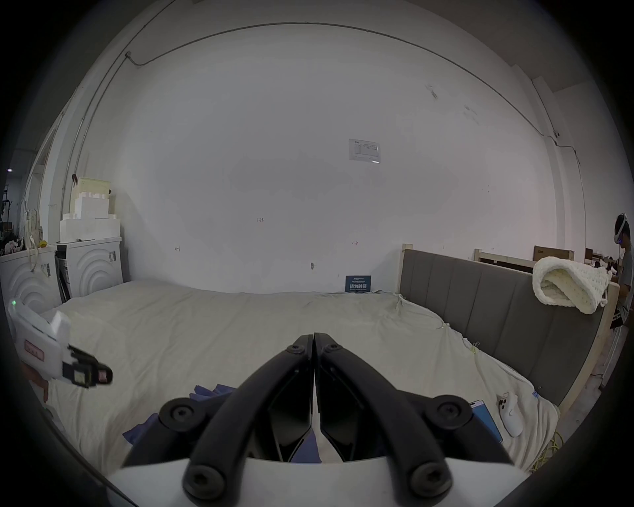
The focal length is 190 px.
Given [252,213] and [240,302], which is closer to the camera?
[240,302]

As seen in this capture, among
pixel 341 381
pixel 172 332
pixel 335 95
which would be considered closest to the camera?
pixel 341 381

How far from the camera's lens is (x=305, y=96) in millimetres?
1048

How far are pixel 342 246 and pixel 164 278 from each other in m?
1.354

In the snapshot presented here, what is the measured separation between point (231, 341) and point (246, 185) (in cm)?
93.8

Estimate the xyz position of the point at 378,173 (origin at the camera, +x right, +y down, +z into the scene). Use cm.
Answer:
(41.6, -54.6, 115.5)

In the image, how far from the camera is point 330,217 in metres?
1.169

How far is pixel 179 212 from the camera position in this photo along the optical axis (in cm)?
108.7

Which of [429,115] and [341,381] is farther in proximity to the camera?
[429,115]

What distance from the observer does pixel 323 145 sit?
43.68 inches

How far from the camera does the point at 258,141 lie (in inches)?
42.29

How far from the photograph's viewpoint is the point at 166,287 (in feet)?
3.251

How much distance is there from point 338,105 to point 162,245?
1663 millimetres

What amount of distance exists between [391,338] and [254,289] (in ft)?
2.934

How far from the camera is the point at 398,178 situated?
1.167 meters

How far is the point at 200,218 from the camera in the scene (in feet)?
3.630

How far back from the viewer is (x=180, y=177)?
1.056 m

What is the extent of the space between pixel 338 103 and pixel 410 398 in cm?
154.0

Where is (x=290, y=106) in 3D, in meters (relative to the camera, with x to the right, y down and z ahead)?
(-0.191, -1.040, 1.053)

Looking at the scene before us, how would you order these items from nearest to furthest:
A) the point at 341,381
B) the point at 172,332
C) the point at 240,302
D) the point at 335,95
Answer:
1. the point at 341,381
2. the point at 172,332
3. the point at 240,302
4. the point at 335,95

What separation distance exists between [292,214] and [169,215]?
926mm

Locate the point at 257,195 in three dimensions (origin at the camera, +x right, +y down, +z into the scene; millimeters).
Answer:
(-384, -375, 1120)

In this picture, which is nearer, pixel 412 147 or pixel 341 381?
pixel 341 381
